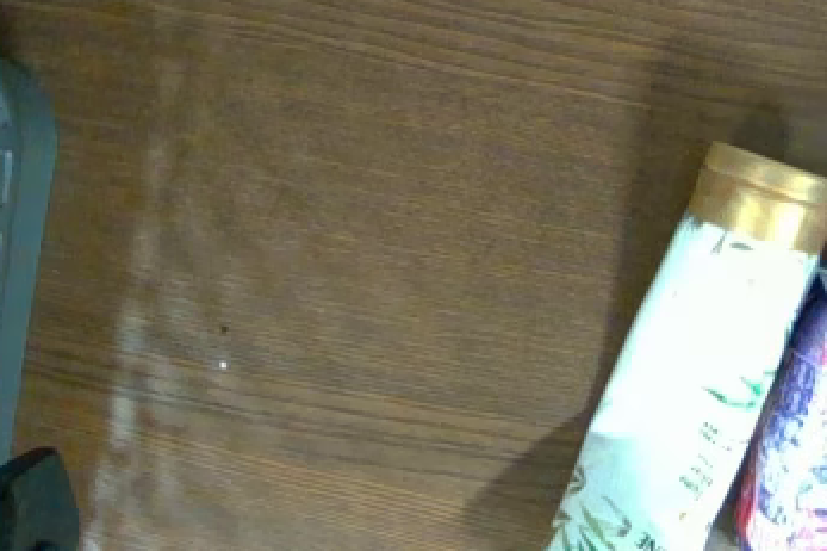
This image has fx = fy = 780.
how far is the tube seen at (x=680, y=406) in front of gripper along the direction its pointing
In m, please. About 0.146 meters, forward only.
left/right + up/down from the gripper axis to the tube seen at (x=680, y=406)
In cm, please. Move the gripper 7.8 centimeters right and 11.0 centimeters down.
